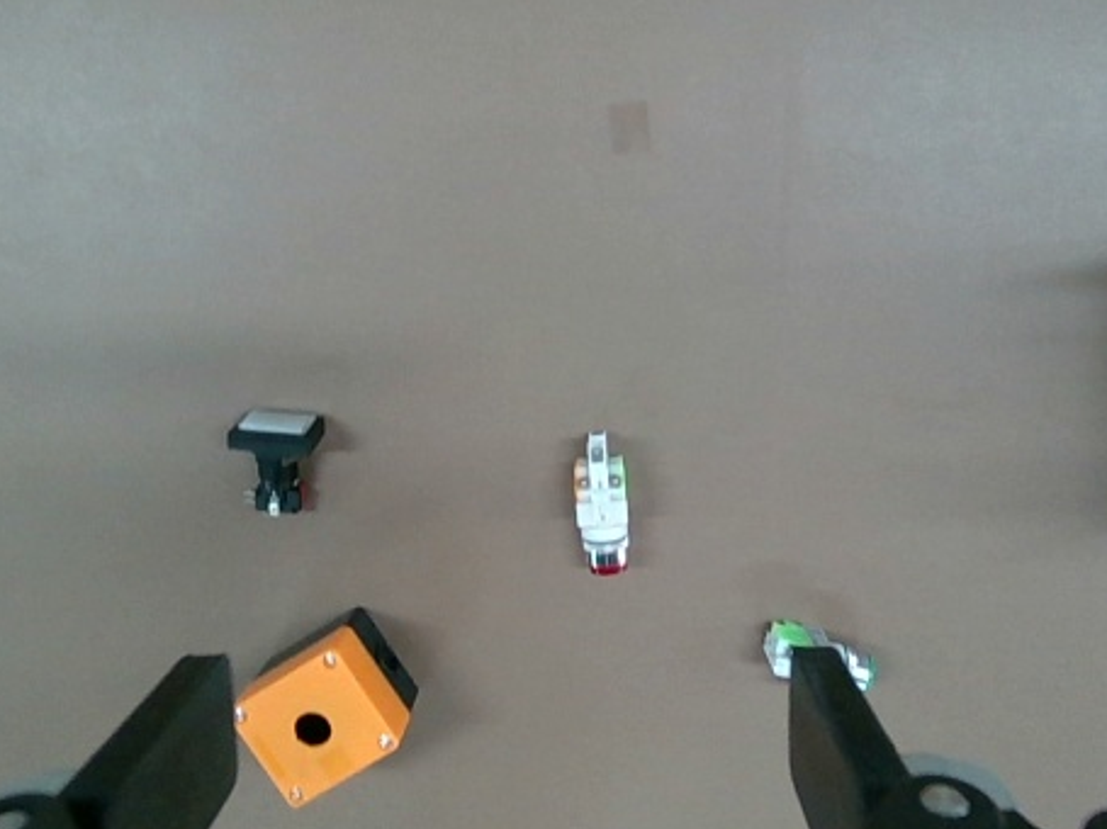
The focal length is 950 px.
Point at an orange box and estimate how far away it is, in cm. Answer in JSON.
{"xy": [327, 708], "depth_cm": 53.8}
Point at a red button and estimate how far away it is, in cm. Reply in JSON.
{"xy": [609, 570], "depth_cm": 56.5}
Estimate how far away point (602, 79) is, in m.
0.557
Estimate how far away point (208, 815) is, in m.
0.141
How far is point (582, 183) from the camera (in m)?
0.565
